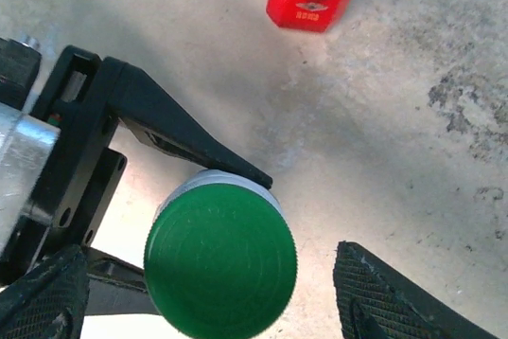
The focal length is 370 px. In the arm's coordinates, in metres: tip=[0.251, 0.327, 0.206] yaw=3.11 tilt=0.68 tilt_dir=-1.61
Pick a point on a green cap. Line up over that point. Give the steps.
Green cap: pixel (219, 269)
Spot straight below the gripper: (211, 263)
Error right in the picture ≈ 0.003 m
Error up in the picture ≈ -0.001 m
Picture right, in the arm's axes = (cos(yaw), sin(yaw)) = (cos(3.11), sin(3.11)) = (-1.000, 0.032)
Picture up, in the arm's axes = (-sin(yaw), cos(yaw)) = (-0.032, -1.000)
Move = error right × picture right + error up × picture up = 0.003 × (-1.000, 0.032) + (-0.001) × (-0.032, -1.000) = (-0.003, 0.001) m
New position = tip + move = (0.251, 0.327) + (-0.003, 0.001) = (0.248, 0.328) m
Distance to move = √((-0.003)² + 0.001²) = 0.003 m
Already lined up (within 0.02 m)? 0.003 < 0.02, so yes
